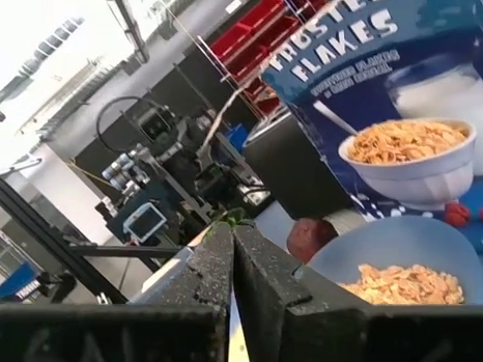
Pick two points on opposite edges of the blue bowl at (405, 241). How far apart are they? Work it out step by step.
Real size ≈ 13.7 cm
Edge pixels: (329, 241), (482, 266)
Apparent size = √((482 − 329)² + (266 − 241)²) = 155 px
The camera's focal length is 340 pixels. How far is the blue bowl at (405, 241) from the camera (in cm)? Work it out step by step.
Depth = focal length × real size ÷ apparent size = 340 × 13.7 ÷ 155 = 30.1 cm
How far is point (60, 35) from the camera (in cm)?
359.2
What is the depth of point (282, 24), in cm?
357.7
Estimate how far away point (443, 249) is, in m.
0.296
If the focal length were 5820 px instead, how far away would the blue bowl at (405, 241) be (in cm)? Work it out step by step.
Depth = focal length × real size ÷ apparent size = 5820 × 13.7 ÷ 155 = 514.4 cm
